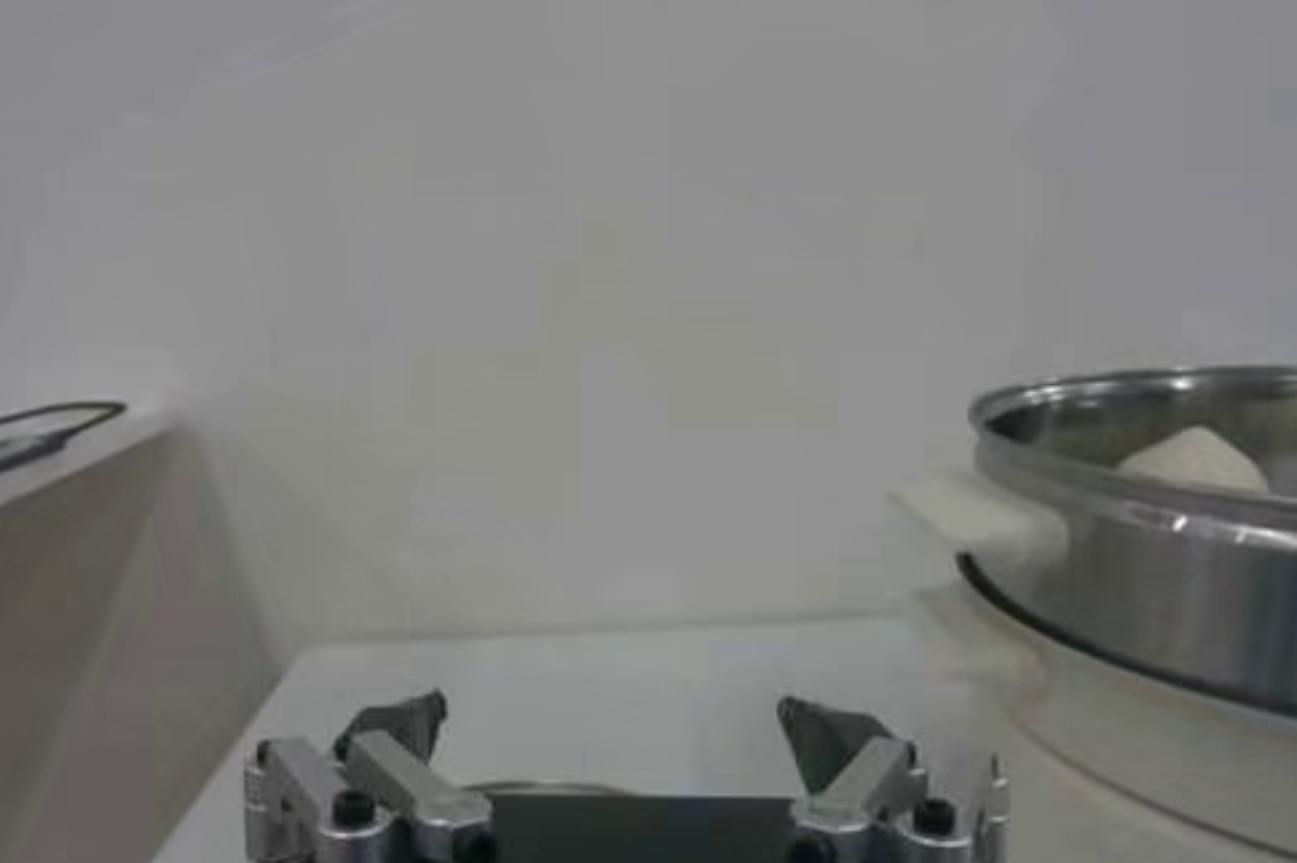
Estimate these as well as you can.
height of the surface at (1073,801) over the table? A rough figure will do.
approx. 7 cm

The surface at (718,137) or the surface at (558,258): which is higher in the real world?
the surface at (718,137)

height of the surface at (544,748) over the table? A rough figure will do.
approx. 0 cm

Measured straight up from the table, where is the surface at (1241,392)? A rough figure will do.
approx. 21 cm

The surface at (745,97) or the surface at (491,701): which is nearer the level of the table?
the surface at (491,701)

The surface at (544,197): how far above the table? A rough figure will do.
approx. 33 cm

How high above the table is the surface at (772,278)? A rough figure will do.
approx. 27 cm

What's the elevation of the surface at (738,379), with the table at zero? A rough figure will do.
approx. 19 cm

